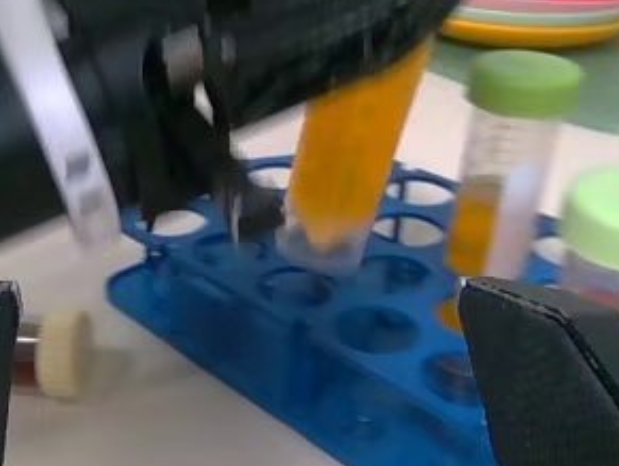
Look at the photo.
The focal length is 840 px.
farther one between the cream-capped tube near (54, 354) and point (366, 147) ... the cream-capped tube near (54, 354)
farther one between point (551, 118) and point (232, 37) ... point (551, 118)
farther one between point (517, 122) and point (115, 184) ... point (517, 122)
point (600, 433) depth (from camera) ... 76 mm
